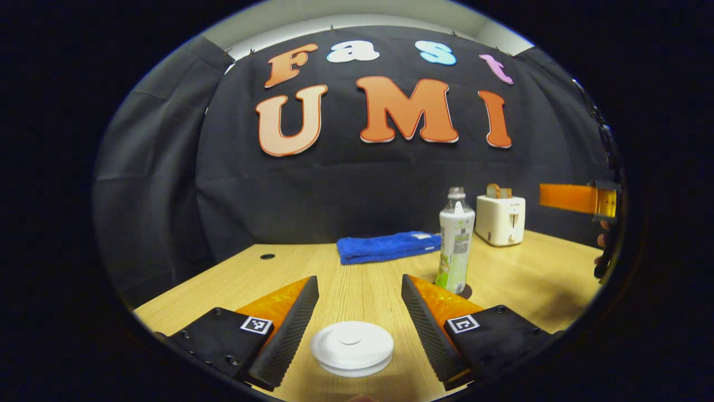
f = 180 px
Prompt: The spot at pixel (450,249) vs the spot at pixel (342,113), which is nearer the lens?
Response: The spot at pixel (450,249).

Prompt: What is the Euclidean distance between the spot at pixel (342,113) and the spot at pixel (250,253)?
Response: About 69.1 centimeters.

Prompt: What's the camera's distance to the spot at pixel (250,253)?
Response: About 57.0 centimeters.

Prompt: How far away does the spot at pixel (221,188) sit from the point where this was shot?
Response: About 58.4 centimeters.

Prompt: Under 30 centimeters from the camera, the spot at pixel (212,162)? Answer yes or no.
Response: No.

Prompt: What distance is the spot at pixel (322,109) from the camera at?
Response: About 56.9 centimeters.

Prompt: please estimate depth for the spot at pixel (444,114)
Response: About 54.6 centimeters.

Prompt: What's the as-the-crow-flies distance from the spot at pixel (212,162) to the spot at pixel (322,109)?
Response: About 53.3 centimeters.

